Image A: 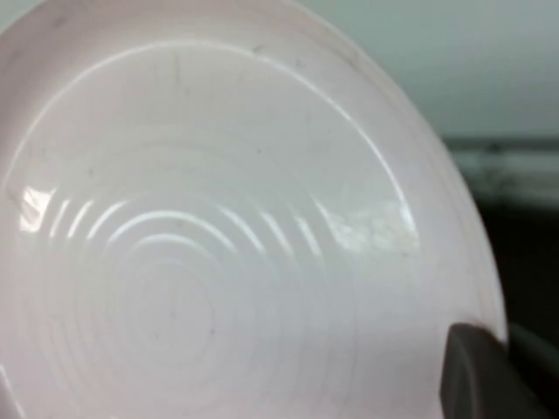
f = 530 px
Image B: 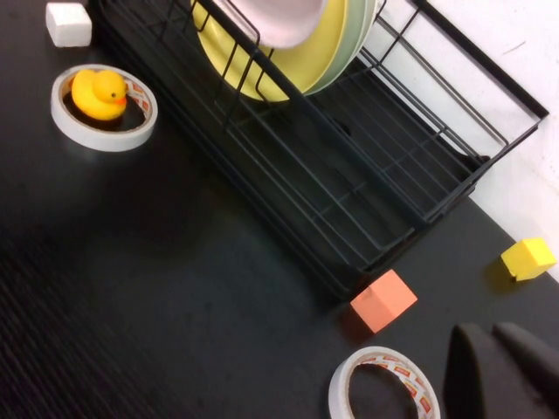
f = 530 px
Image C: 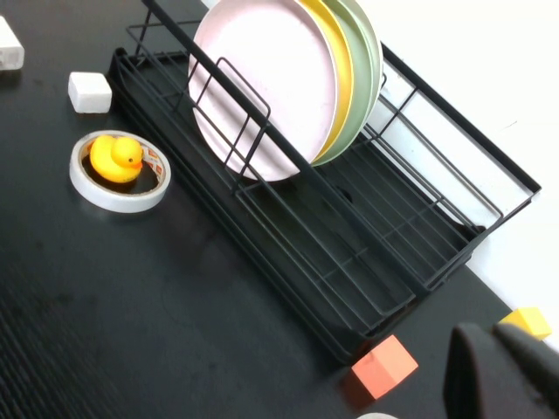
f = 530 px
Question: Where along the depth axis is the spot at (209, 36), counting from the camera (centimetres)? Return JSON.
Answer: {"estimate_cm": 55.6}

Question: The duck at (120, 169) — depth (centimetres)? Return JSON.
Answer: {"estimate_cm": 50.5}

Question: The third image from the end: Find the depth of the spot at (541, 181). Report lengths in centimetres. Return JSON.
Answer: {"estimate_cm": 52.8}

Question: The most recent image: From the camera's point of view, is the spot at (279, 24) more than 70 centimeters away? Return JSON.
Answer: {"estimate": false}

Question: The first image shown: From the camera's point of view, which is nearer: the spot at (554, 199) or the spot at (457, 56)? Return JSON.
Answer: {"estimate": "spot at (457, 56)"}

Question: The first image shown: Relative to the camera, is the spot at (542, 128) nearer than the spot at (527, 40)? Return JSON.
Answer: {"estimate": false}

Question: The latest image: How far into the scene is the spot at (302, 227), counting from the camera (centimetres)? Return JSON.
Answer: {"estimate_cm": 57.4}

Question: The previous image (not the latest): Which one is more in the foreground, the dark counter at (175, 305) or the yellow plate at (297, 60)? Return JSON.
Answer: {"estimate": "dark counter"}

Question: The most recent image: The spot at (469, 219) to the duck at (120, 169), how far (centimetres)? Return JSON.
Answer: {"estimate_cm": 45.5}

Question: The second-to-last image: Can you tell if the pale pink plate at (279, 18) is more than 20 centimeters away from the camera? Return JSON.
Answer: {"estimate": true}

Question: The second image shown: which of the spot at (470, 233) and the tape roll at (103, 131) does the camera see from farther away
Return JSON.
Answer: {"estimate": "spot at (470, 233)"}

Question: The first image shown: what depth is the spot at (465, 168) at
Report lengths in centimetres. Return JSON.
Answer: {"estimate_cm": 57.6}

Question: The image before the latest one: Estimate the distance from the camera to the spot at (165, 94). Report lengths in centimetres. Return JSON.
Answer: {"estimate_cm": 53.3}

